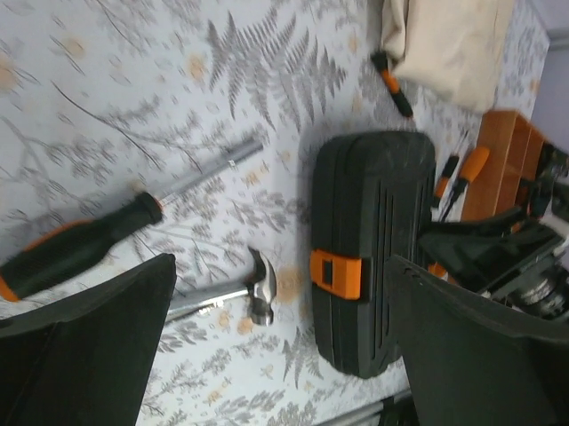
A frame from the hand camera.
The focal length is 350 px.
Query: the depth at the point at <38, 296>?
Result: 21.2 cm
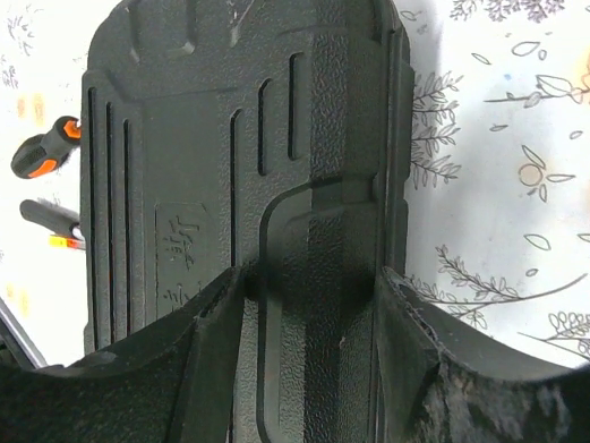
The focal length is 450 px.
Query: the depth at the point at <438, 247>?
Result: 17.5 cm
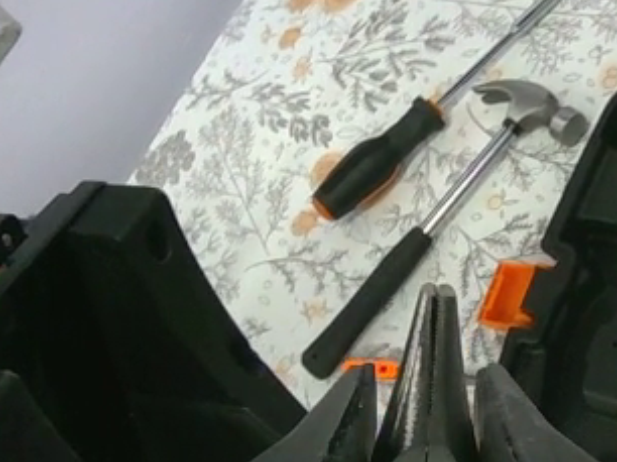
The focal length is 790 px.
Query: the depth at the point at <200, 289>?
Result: 17.0 cm
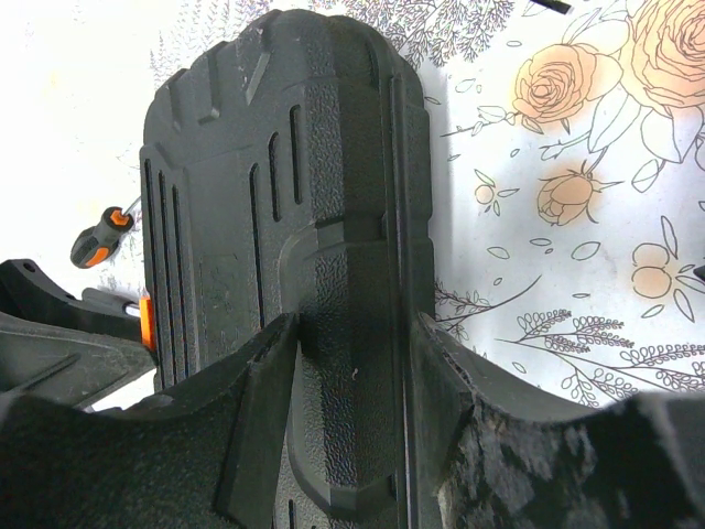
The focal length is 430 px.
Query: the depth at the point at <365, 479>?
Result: 13.8 cm
